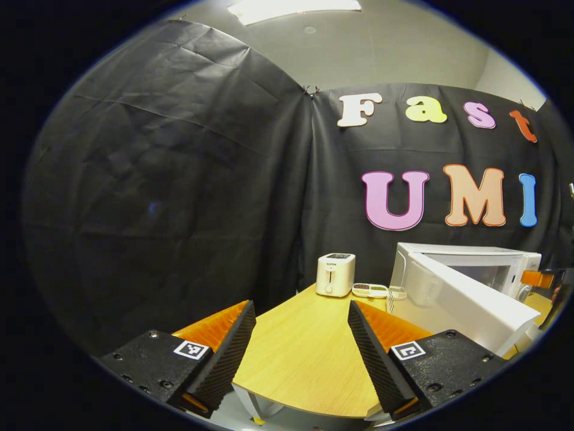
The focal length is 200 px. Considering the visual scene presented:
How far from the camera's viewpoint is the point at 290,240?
2.893 feet

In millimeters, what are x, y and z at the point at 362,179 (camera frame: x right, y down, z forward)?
(362, -197, 856)

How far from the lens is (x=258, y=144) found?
0.698 m

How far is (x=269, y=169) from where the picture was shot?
755mm

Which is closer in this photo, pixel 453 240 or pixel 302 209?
pixel 453 240

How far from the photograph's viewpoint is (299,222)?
37.41 inches

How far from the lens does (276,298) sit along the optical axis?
2.591 ft

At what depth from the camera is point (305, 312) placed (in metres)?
0.501

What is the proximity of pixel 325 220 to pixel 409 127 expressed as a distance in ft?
2.335

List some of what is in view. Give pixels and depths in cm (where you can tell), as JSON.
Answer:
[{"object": "door", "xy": [458, 303]}, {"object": "small tray", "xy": [369, 290], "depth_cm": 66.0}, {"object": "toaster", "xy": [334, 273], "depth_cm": 63.9}]

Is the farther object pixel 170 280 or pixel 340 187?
pixel 340 187

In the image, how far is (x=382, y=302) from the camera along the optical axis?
0.565 meters

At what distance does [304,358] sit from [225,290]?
366 mm

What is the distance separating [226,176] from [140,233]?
0.333 metres

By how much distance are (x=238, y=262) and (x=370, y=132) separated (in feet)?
3.039

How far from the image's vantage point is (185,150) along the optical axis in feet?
1.487

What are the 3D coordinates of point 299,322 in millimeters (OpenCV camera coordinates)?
(29, 320, 432)
